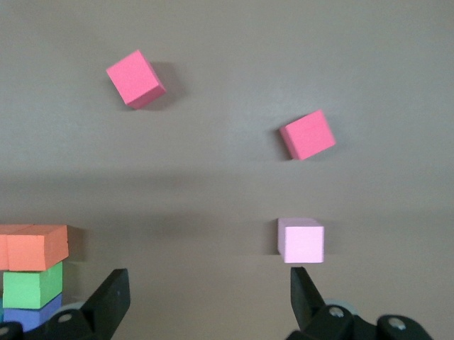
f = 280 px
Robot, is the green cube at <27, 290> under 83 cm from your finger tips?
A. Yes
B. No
A. Yes
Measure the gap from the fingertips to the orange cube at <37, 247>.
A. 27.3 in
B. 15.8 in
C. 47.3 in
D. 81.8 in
B. 15.8 in
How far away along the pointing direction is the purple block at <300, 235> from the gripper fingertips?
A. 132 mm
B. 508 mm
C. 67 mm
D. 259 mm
D. 259 mm
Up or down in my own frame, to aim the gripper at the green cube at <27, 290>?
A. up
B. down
B. down
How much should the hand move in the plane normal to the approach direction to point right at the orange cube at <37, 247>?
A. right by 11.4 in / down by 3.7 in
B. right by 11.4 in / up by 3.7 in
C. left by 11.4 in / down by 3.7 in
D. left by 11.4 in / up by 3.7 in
C. left by 11.4 in / down by 3.7 in
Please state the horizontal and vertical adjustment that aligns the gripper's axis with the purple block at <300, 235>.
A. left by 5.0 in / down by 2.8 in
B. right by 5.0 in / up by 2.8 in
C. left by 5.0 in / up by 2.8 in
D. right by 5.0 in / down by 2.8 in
D. right by 5.0 in / down by 2.8 in
